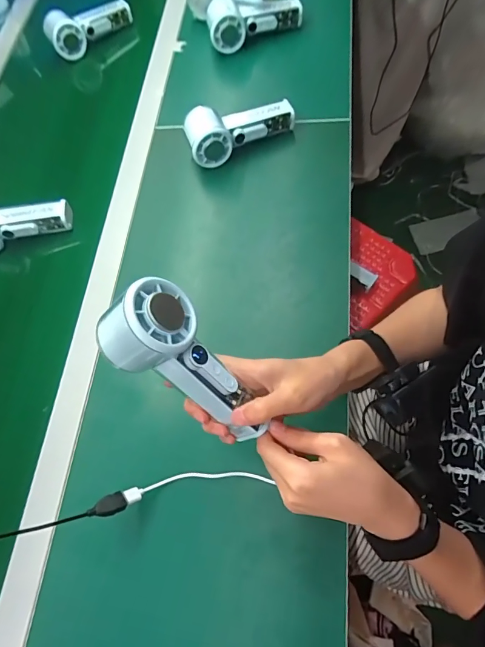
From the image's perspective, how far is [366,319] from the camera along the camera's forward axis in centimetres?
76.1

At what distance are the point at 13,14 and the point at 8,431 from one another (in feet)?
2.962

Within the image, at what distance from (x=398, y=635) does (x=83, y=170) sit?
1.291 meters

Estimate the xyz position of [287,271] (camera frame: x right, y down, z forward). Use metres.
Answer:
(0.056, -0.062, 0.489)

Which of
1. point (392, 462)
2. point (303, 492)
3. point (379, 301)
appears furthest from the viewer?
point (379, 301)

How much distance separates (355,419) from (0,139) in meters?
0.959

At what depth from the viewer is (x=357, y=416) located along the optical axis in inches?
22.35

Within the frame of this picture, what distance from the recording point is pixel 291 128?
1.949 ft

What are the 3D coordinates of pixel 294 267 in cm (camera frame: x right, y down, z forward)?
(6.5, -6.9, 49.3)

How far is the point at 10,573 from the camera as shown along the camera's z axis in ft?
1.264

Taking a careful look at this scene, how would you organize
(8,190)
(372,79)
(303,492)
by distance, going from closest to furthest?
(303,492)
(8,190)
(372,79)

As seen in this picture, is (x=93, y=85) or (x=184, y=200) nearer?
(x=184, y=200)

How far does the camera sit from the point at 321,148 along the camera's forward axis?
0.596 metres

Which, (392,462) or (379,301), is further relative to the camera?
(379,301)

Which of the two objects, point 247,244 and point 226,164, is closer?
point 247,244

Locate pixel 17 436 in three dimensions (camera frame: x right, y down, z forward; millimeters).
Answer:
(-434, 220, 737)

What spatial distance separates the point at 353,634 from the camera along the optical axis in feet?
2.560

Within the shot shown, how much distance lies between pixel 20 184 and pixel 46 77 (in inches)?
10.75

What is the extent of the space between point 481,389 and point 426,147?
4.382ft

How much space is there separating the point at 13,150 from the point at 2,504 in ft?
2.519

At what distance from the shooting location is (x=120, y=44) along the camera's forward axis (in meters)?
0.792

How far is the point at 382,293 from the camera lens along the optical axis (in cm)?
79.2

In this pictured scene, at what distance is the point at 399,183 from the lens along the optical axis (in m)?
1.458
